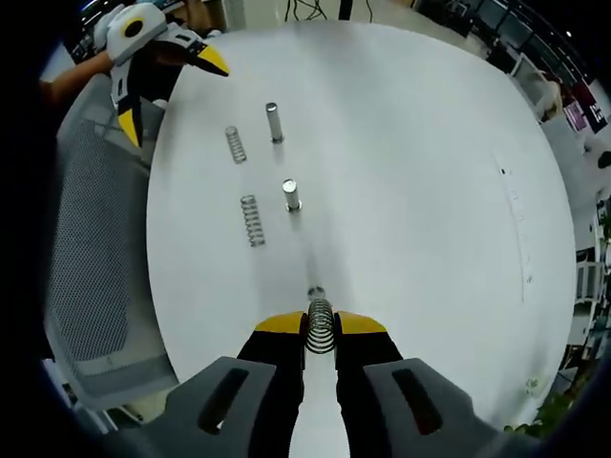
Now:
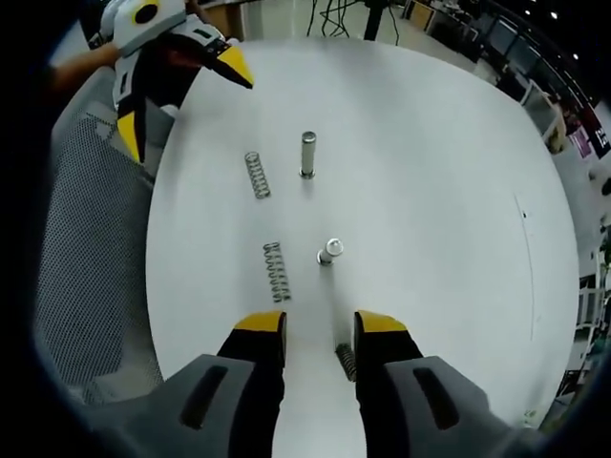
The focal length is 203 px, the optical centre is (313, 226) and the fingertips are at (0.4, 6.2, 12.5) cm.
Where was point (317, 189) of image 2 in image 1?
[287, 151]
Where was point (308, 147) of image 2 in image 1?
[272, 115]
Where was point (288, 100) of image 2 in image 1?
[262, 81]
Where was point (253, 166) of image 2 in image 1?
[232, 138]
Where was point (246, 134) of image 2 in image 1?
[226, 112]
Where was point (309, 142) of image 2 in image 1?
[272, 111]
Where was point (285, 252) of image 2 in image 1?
[260, 204]
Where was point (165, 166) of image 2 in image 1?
[160, 149]
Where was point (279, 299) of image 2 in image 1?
[254, 244]
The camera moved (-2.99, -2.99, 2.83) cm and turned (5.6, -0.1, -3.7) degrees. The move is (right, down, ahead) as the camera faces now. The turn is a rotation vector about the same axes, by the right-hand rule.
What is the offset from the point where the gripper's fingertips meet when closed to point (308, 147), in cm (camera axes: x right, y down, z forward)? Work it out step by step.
Same point in image 1: (272, 115)
Lens distortion: too large to triangulate
Estimated depth ≈ 15.8 cm
Right of the camera ≈ -0.3 cm
Down from the camera ≈ -6.6 cm
Offset = (right, down, depth) - fingertips = (-0.3, -6.6, 15.8) - (0.4, 6.2, 12.5) = (-0.7, -12.8, 3.3) cm
Would closing now pinch that exact spot? no
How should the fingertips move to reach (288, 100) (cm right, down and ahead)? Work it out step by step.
Same point in image 1: (262, 81)
Lens distortion: too large to triangulate
Estimated depth ≈ 24.1 cm
Right of the camera ≈ -3.4 cm
Down from the camera ≈ -17.5 cm
Offset = (right, down, depth) - fingertips = (-3.4, -17.5, 24.1) - (0.4, 6.2, 12.5) = (-3.8, -23.7, 11.6) cm
Would closing now pinch that exact spot? no
